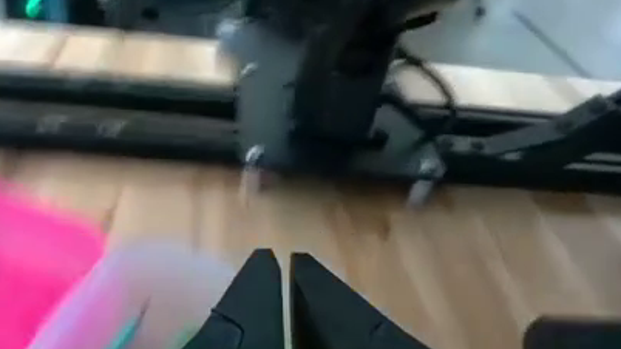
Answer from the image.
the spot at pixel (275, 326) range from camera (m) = 0.07
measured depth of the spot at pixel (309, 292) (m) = 0.08
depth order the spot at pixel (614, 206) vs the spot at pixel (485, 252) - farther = spot at pixel (614, 206)
